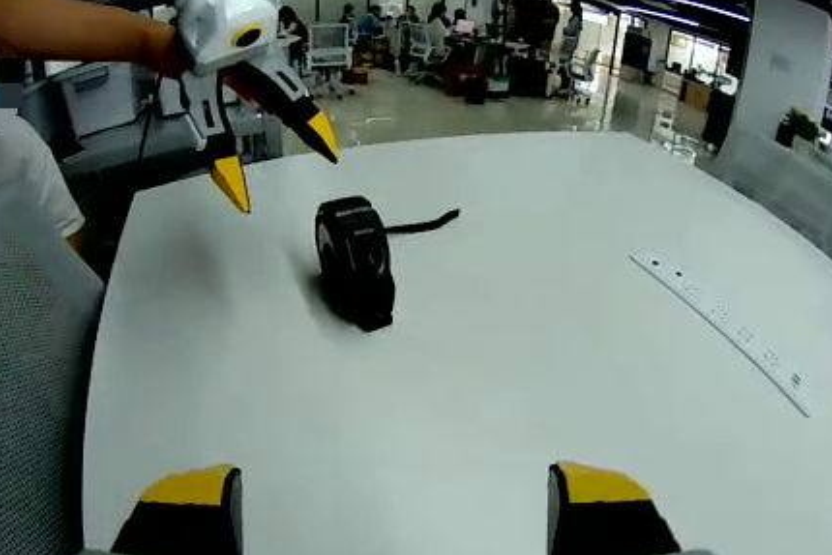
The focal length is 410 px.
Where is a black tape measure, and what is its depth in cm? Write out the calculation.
Pixel: (349, 233)
Edge pixels: (370, 330), (385, 227)
Size in the image = sqrt((385 - 370)**2 + (330 - 227)**2) = 104 px
Real size ~ 8.3 cm
Distance = focal length * real size / size in the image = 410 * 8.3 / 104 = 32.7 cm
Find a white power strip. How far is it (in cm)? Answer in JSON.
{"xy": [672, 277], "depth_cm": 40.5}
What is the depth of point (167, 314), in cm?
33.2
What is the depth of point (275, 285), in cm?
37.4
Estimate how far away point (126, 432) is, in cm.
23.1
